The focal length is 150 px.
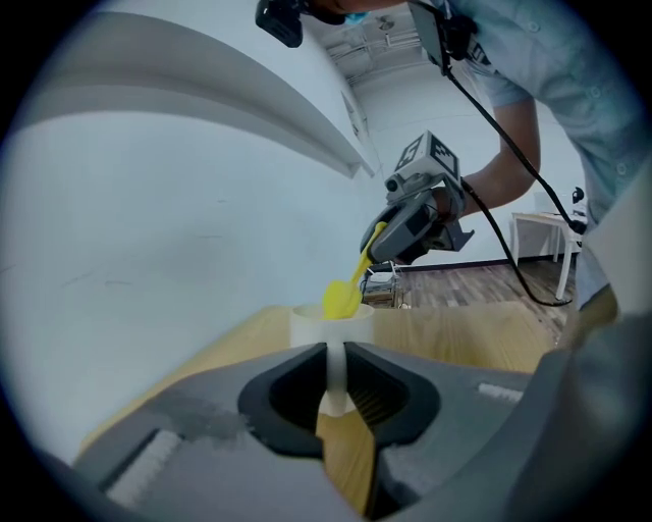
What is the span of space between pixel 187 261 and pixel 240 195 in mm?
237

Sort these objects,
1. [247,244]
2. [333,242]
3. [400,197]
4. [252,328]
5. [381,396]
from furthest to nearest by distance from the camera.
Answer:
[333,242]
[247,244]
[252,328]
[400,197]
[381,396]

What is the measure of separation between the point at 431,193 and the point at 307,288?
0.578 meters

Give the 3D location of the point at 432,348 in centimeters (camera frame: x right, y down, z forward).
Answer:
(13.9, 11.1, 16.7)

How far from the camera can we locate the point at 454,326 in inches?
7.31

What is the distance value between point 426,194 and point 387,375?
6.97 inches

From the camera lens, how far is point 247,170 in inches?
16.00

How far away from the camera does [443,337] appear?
17.6 centimetres

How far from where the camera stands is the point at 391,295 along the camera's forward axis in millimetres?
1257

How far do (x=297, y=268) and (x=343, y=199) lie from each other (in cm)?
76.4

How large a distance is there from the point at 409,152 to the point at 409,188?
62 millimetres

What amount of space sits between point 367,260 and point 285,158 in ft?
2.095

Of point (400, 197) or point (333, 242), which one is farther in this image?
point (333, 242)

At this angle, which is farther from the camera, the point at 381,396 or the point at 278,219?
the point at 278,219

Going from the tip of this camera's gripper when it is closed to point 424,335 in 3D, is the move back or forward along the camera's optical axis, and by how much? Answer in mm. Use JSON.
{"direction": "forward", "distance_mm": 83}

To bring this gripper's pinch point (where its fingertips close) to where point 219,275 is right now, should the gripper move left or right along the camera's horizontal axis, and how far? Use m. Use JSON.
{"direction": "left", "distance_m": 0.276}

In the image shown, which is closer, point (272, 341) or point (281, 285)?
point (272, 341)

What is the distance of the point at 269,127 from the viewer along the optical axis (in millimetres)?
474

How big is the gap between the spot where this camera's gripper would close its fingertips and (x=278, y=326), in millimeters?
260

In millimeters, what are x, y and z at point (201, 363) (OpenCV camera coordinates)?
(-252, 198, 225)

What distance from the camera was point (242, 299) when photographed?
1.282ft

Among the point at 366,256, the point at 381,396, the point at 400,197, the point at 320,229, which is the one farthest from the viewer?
the point at 320,229

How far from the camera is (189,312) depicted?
26.5 cm

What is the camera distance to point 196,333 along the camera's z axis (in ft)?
0.881

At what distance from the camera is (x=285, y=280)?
54.4cm

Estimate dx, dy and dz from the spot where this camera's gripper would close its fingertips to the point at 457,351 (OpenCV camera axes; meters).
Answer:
(0.158, 0.057, 0.036)

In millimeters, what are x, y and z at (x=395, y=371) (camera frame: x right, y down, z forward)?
(33, 53, 63)
